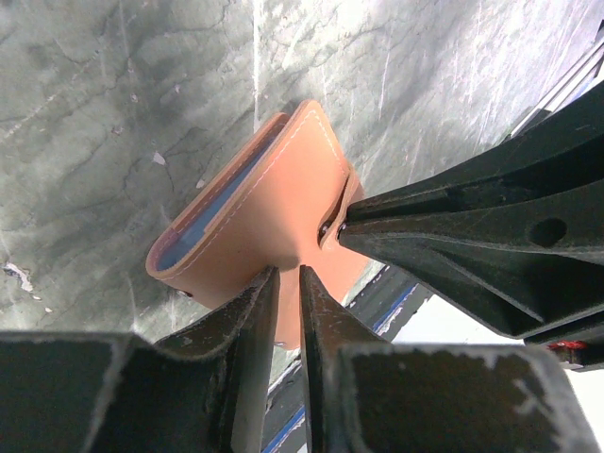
Point (85, 149) and point (60, 59): distance? Use meters. Tell me briefly.
Just about 0.021m.
Depth estimate for the card holder located at (275, 189), please. Use meters. Tell me briefly.
0.125m from the camera.
Please tell me the depth of point (251, 356) as seen from the camera. Use meters. Tell me briefly.
I'd estimate 0.084m.
Between point (228, 403) and point (85, 149), how much farther out is the latter? Use meters. Tell me briefly.
Roughly 0.034m farther from the camera.
